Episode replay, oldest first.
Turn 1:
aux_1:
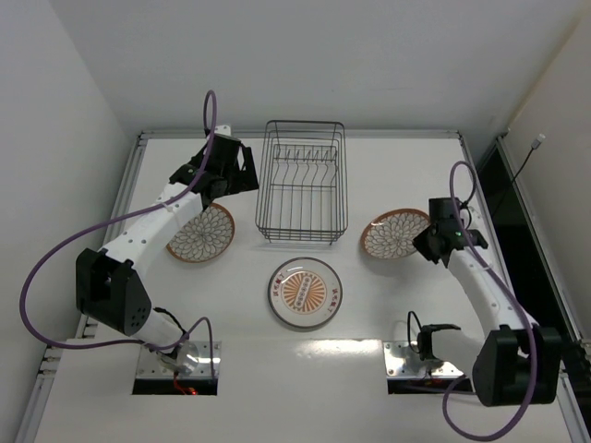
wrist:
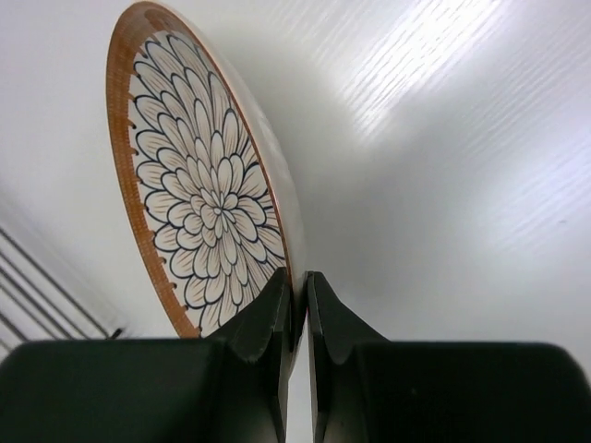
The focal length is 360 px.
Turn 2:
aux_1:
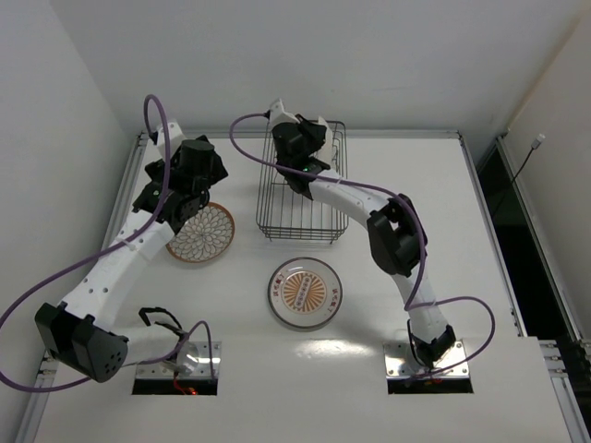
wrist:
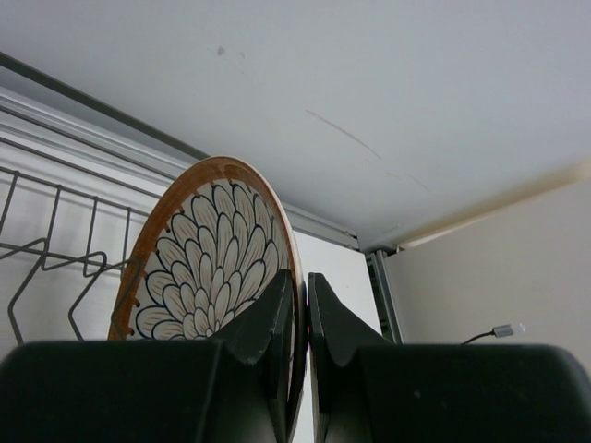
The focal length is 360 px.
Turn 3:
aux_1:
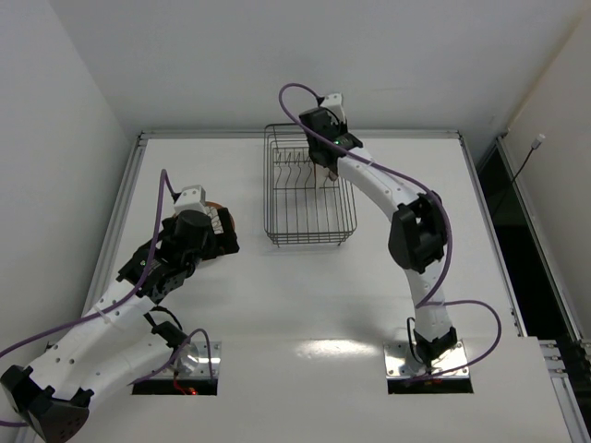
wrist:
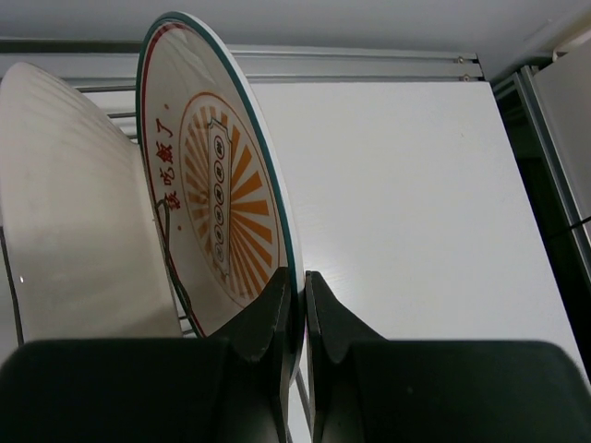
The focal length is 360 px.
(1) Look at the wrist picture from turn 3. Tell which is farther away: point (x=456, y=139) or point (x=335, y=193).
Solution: Point (x=456, y=139)
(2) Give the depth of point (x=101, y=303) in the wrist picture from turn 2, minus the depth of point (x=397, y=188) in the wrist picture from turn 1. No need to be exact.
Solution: 4 in
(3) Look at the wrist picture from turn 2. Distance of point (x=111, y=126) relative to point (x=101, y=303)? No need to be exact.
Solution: Roughly 8 in
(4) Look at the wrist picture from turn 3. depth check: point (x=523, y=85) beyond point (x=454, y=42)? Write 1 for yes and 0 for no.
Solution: 1
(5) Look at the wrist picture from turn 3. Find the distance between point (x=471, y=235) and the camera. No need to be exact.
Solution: Roughly 18 in
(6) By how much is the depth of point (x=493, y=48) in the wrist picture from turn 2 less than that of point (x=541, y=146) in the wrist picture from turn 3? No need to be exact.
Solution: 10 in
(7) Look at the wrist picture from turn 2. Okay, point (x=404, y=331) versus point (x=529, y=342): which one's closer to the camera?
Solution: Point (x=529, y=342)
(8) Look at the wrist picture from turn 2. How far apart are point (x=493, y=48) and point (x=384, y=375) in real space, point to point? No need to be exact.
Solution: Roughly 19 in
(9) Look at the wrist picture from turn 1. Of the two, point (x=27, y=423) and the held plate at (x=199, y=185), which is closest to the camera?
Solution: Point (x=27, y=423)
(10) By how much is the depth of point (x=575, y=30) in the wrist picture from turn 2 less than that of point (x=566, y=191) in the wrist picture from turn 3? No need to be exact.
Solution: 9 in
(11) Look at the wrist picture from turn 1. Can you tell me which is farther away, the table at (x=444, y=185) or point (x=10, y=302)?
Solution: Point (x=10, y=302)
